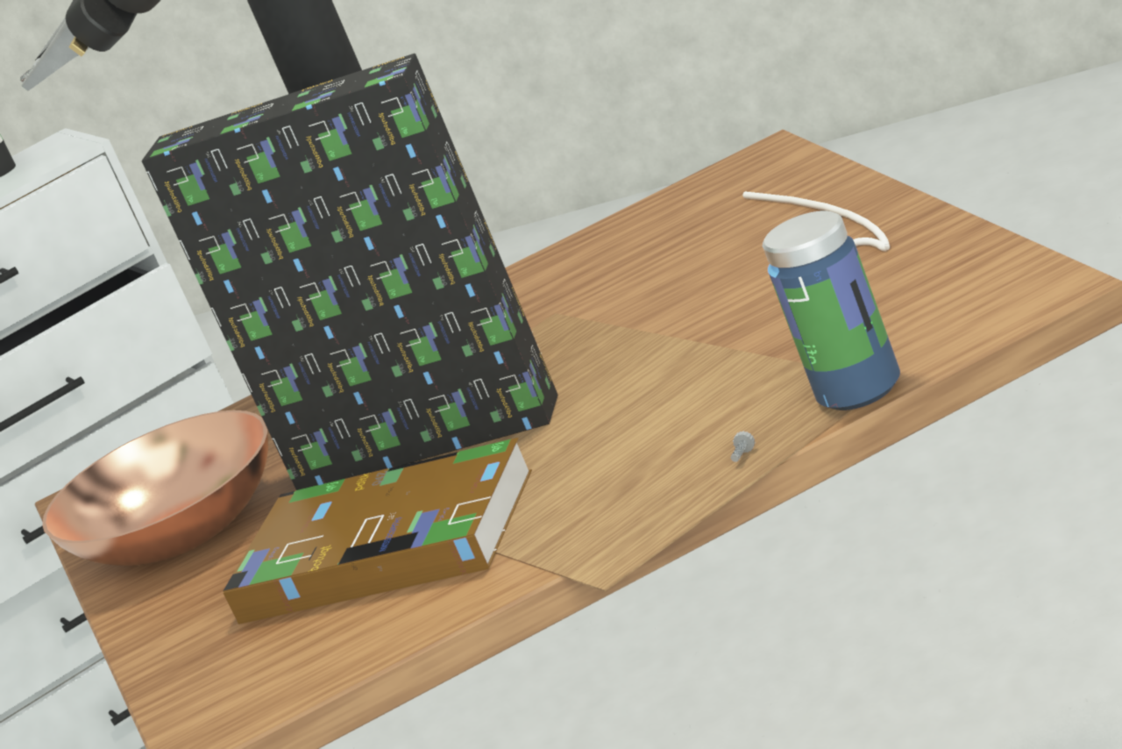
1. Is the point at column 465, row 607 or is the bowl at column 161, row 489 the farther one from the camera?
The bowl at column 161, row 489
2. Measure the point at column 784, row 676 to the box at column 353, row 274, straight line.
About 145 cm
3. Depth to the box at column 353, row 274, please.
About 187 cm
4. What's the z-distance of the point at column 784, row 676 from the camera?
About 318 cm
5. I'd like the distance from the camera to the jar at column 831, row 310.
About 170 cm
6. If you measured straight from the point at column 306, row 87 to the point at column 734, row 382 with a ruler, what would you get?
About 39 cm
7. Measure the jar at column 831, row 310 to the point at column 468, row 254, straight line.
About 29 cm
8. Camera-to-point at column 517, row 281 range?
About 219 cm
